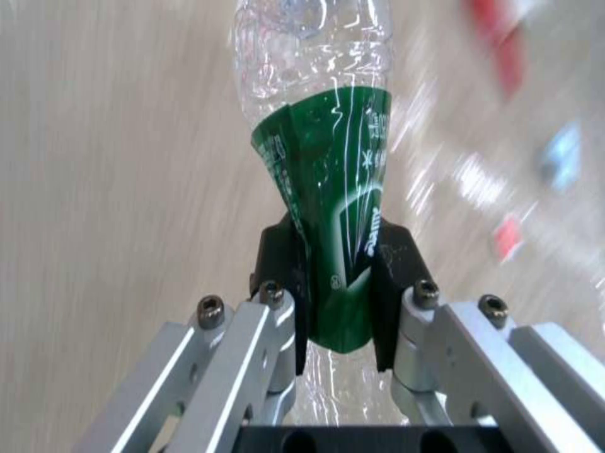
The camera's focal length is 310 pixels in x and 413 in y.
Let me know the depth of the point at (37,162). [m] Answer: 0.296
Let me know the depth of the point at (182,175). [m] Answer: 0.354
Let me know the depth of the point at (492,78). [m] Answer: 0.728
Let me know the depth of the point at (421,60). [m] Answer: 0.627
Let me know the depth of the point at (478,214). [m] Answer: 0.567
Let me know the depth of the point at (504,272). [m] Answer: 0.554
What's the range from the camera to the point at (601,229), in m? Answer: 0.759
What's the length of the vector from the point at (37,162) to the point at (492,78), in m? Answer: 0.860
